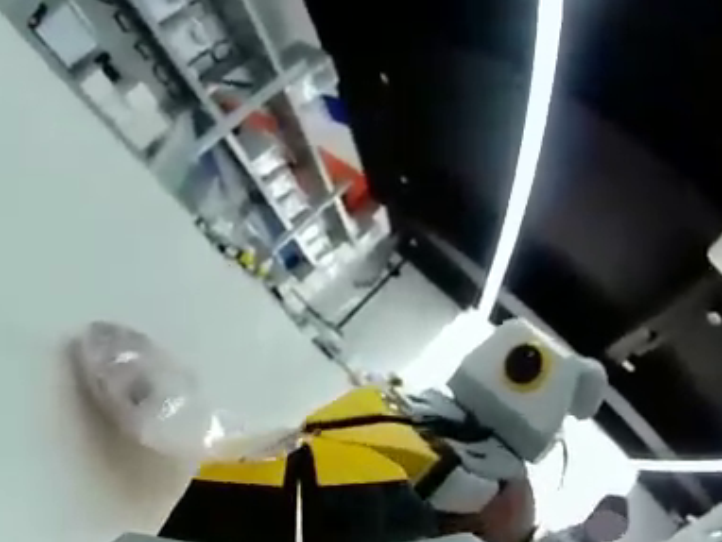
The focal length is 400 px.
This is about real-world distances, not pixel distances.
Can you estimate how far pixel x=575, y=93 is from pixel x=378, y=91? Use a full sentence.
Taking depth into account, pixel x=378, y=91 and pixel x=575, y=93 are 2.09 meters apart.
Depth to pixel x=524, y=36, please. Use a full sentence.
The scene depth at pixel x=524, y=36 is 2.05 meters.
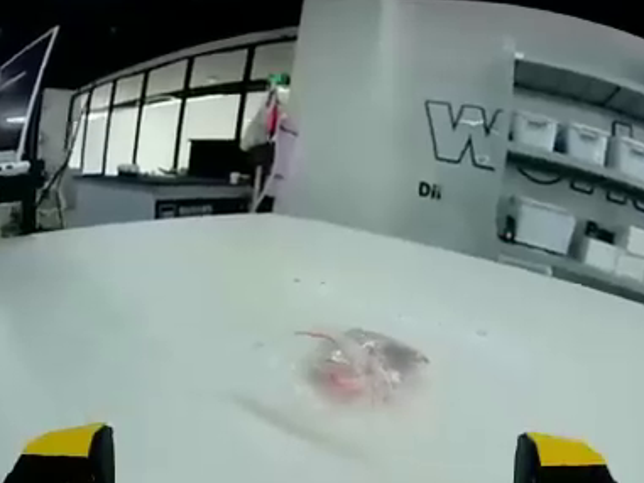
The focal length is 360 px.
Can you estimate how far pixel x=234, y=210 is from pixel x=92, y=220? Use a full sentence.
Taking depth into account, pixel x=92, y=220 and pixel x=234, y=210 are 1.12 meters apart.
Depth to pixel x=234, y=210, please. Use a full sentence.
The scene depth at pixel x=234, y=210 is 2.56 meters.
